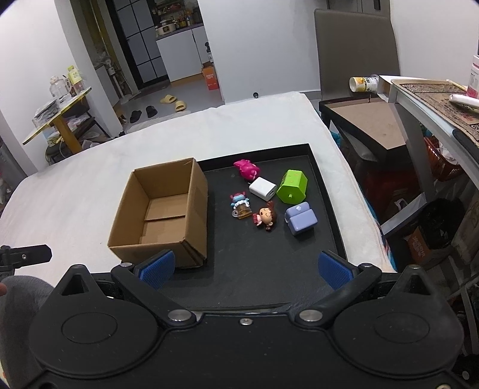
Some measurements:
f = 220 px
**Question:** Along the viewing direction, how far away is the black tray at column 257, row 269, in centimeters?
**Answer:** 36.7 cm

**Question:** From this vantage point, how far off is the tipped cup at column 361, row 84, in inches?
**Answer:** 27.5 in

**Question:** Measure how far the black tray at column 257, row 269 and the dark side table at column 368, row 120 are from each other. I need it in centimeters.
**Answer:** 60.1 cm

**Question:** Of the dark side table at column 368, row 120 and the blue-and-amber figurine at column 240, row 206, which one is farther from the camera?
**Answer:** the dark side table

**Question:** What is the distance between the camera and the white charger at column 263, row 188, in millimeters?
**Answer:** 456 mm

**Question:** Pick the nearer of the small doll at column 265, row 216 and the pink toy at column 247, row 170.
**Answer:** the small doll

